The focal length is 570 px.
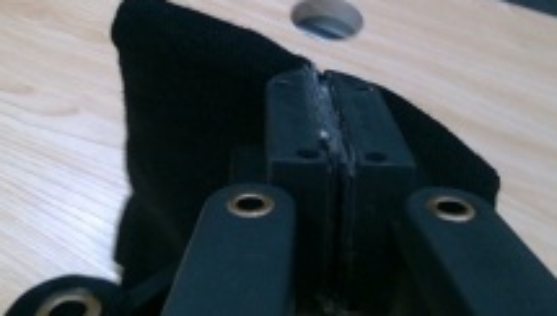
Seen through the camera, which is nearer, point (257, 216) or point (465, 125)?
point (257, 216)

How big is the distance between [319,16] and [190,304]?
0.361 metres

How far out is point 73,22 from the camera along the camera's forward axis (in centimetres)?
36.0

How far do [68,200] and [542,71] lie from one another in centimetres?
29.4

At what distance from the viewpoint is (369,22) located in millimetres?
380

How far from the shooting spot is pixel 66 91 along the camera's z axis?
0.320 meters

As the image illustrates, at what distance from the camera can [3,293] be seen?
242 millimetres

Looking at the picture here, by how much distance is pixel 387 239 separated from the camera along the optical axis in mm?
83

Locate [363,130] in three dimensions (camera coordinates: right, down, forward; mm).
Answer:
(13, -4, 88)

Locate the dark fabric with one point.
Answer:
(203, 86)

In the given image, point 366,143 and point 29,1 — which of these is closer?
point 366,143

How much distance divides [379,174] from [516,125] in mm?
276

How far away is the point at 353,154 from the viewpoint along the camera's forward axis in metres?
0.083

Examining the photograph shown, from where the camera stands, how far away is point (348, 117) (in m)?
0.091

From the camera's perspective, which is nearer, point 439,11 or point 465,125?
point 465,125

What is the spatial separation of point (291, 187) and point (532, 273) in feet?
0.108

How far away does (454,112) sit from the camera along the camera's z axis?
330mm

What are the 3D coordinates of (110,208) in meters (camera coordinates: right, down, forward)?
(-0.081, 0.024, 0.273)
